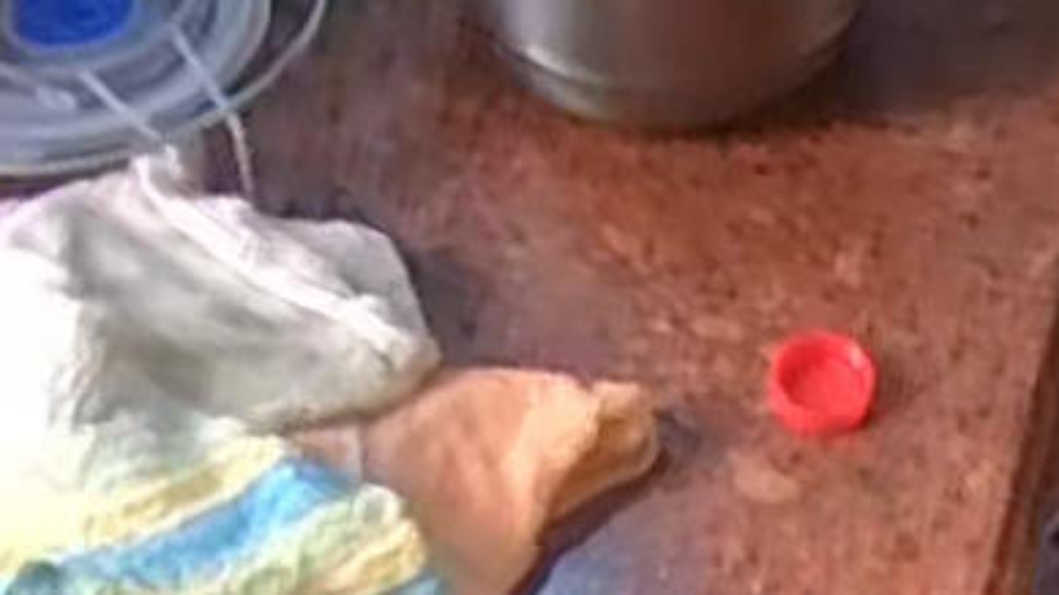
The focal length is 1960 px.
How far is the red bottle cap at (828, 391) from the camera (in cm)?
54.0
